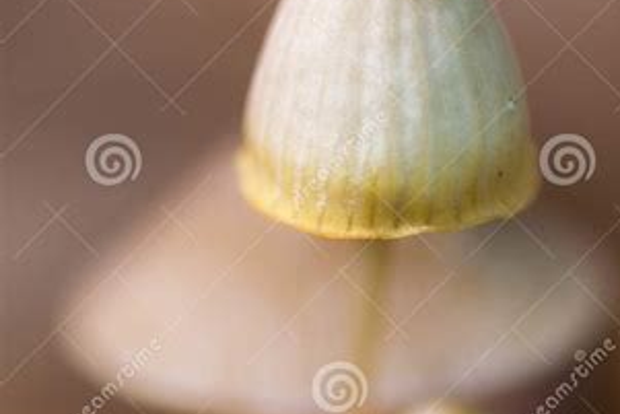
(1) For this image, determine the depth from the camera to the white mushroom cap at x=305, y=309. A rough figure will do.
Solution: 4 in
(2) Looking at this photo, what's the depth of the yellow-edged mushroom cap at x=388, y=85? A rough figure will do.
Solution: 3 in
